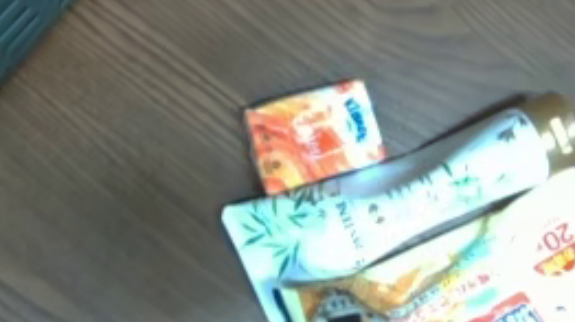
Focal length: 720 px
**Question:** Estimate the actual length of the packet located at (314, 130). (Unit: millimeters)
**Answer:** Roughly 73 millimeters.

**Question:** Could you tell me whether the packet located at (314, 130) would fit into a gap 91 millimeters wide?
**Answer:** Yep.

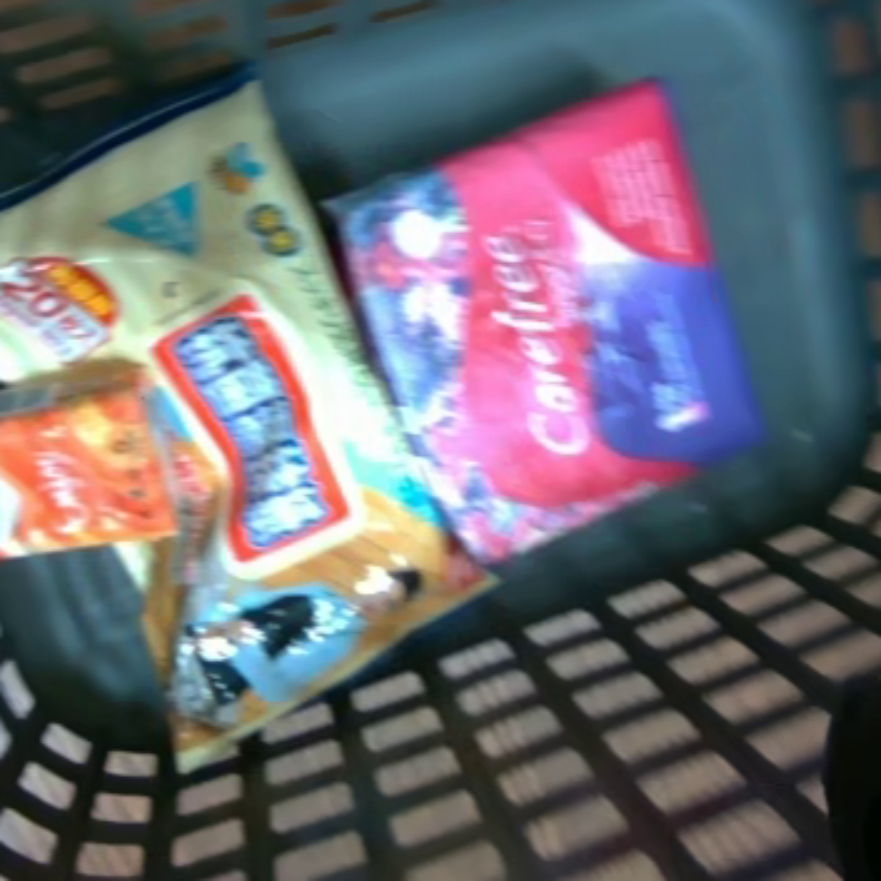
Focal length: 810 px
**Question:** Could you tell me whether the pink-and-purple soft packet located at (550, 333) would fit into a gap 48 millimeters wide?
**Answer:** Nope.

